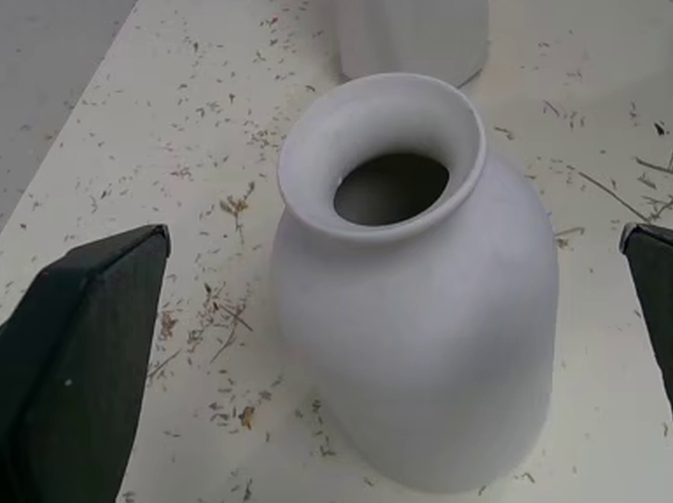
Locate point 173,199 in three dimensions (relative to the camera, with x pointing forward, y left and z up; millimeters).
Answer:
(331, 78, 25)

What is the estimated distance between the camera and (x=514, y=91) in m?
0.321

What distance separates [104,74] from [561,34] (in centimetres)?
25.6

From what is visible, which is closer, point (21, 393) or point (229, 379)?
point (21, 393)

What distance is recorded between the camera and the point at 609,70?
1.035 feet

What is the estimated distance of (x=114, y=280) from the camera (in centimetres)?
8.5

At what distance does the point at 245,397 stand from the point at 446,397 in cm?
12.2

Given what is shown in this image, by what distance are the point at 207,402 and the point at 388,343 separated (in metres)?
0.139

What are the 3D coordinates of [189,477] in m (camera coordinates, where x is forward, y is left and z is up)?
(0.256, 0.053, -0.082)

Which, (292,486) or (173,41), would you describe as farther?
(173,41)

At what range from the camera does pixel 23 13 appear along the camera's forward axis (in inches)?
17.84

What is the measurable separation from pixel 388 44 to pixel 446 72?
0.106 ft

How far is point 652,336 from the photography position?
3.88 inches

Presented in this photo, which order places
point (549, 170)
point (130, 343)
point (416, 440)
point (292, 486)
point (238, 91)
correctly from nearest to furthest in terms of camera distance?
point (130, 343) < point (416, 440) < point (292, 486) < point (549, 170) < point (238, 91)

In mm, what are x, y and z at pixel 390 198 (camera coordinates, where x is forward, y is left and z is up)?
(165, -13, 13)

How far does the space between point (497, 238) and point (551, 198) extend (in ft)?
0.481

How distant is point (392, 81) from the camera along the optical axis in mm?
156

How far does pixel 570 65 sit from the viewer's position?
0.323 metres

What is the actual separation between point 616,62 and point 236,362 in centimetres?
22.0

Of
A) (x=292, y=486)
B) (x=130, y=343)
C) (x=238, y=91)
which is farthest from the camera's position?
(x=238, y=91)

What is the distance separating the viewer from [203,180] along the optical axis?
333 mm

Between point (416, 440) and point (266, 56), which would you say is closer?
point (416, 440)

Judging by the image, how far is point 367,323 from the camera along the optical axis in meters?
0.151
